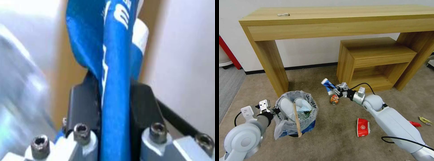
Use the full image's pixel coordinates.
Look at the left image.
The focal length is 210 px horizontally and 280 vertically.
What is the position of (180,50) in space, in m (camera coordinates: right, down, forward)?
(0.326, -0.103, 0.989)

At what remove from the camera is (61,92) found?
605 millimetres

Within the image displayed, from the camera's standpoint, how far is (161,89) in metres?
1.08

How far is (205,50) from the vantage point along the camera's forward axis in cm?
90.9

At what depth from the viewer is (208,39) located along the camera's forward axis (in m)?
0.90

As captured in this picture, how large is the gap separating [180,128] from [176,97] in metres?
0.11

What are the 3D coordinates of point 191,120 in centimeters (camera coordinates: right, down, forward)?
(37.4, 13.4, 98.3)

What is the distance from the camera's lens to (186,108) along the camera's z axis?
3.266 ft

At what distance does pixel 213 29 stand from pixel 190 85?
0.654 feet

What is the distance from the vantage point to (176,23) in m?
0.99

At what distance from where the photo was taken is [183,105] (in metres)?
1.00

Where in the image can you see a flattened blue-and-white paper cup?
(109, 36)

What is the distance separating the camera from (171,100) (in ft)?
3.44
